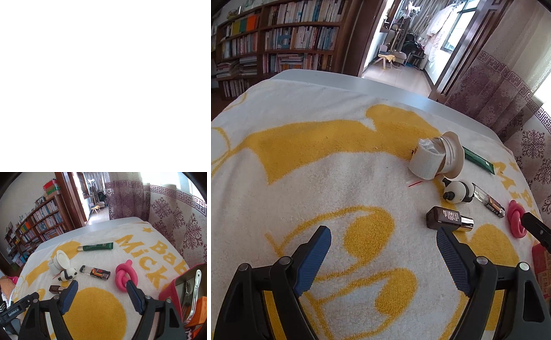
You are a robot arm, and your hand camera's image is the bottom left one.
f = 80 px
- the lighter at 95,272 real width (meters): 0.023
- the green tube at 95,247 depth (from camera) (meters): 0.257
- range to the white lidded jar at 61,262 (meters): 0.202
